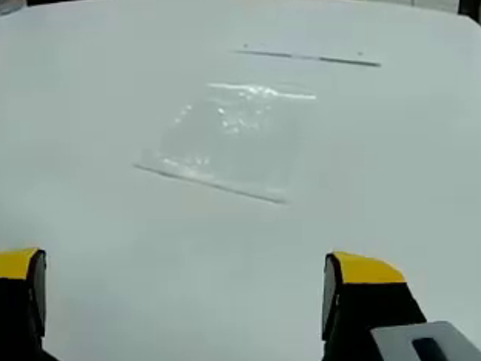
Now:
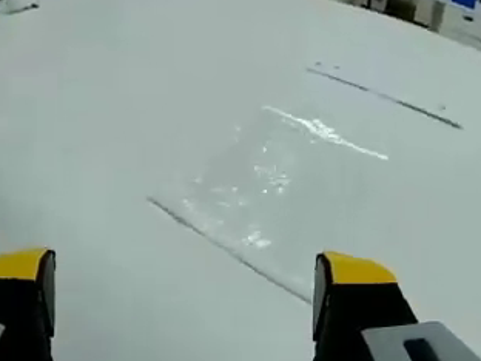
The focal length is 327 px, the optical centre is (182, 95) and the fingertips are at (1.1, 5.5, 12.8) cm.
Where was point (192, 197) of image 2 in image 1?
[169, 156]
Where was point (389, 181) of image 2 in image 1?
[328, 122]
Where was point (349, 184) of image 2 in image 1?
[292, 129]
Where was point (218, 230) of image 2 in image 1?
[199, 173]
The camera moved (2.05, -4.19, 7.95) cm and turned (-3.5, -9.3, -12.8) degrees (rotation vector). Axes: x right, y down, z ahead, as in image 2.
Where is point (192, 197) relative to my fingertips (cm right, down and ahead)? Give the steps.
Match in image 1: (169, 156)
Lens distortion: small
With the camera's turn undone = (169, 156) rotated by (3.5, 9.3, 12.8) degrees = (211, 137)
Parallax in y = 137 − 197 = -60 px
Pixels from centre = 137 − 95 = 42 px
Depth = (focal length × move down − pixels from centre × move ahead) ÷ parallax = (327 × (-4.19) − 42 × 7.95) ÷ (-60) = (-1370.13 − 333.9) ÷ (-60) = -1704.03 ÷ (-60) = 28.4 cm
Right of the camera ≈ 0.9 cm
Down from the camera ≈ 9.1 cm
From the fingertips = (right, down, depth) − fingertips = (0.9, 9.1, 28.4) − (1.1, 5.5, 12.8) = (-0.2, 3.6, 15.6) cm
Would the fingertips close on that exact spot? no
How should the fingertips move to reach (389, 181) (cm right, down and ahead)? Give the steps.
Match in image 1: (328, 122)
Lens distortion: too large to triangulate
Depth by eye ≈ 28.8 cm
Right of the camera ≈ 22.0 cm
Down from the camera ≈ 9.1 cm
From the fingertips = (right, down, depth) − fingertips = (22.0, 9.1, 28.8) − (1.1, 5.5, 12.8) = (20.9, 3.6, 16.0) cm
Would the fingertips close on that exact spot? no
